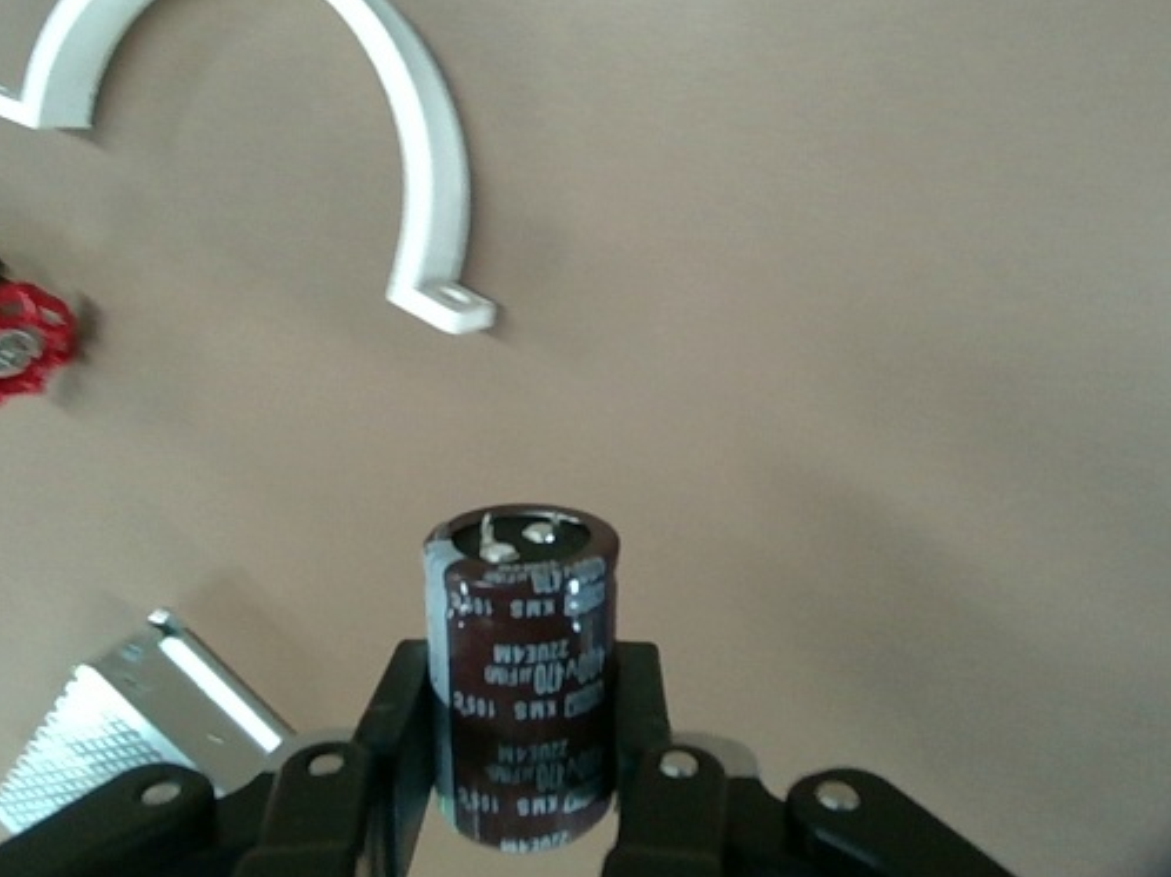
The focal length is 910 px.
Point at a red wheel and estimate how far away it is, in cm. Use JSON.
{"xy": [1, 337], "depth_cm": 33.5}
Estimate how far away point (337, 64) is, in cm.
30.3
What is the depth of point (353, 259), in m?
0.32
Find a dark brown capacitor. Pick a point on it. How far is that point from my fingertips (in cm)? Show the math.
Where the fingertips would meet: at (524, 726), depth ≈ 16.4 cm
Dark brown capacitor: at (518, 572), depth ≈ 13.0 cm
Ahead = object depth − fingertip depth = 13.0 − 16.4 = -3.4 cm
Right of the fingertips ≈ 0.1 cm
Down from the fingertips ≈ -3.5 cm
Distance = √(ahead² + right² + down²) = √((-3.4)² + 0.1² + (-3.5)²) = 4.9 cm
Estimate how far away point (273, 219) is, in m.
0.32
